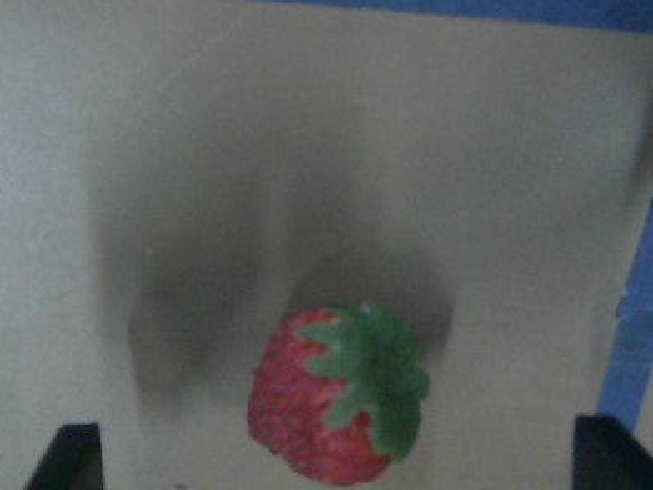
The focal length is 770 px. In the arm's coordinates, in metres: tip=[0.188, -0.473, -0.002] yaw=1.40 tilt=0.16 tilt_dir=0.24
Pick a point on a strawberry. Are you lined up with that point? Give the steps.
Strawberry: at (340, 385)
Going straight down, the gripper lands at: (330, 429)
Error right in the picture ≈ -0.002 m
Error up in the picture ≈ 0.027 m
Picture right, in the arm's axes = (cos(yaw), sin(yaw)) = (cos(1.40), sin(1.40)) = (0.170, 0.985)
Picture up, in the arm's axes = (-sin(yaw), cos(yaw)) = (-0.985, 0.170)
Move = error right · picture right + error up · picture up = -0.002 · (0.170, 0.985) + 0.027 · (-0.985, 0.170) = (-0.027, 0.003) m
Target = tip + move = (0.188, -0.473) + (-0.027, 0.003) = (0.161, -0.470) m
Distance to move = √((-0.027)² + 0.003²) = 0.027 m
Lined up (within 0.02 m)? 0.027 ≥ 0.02, so no
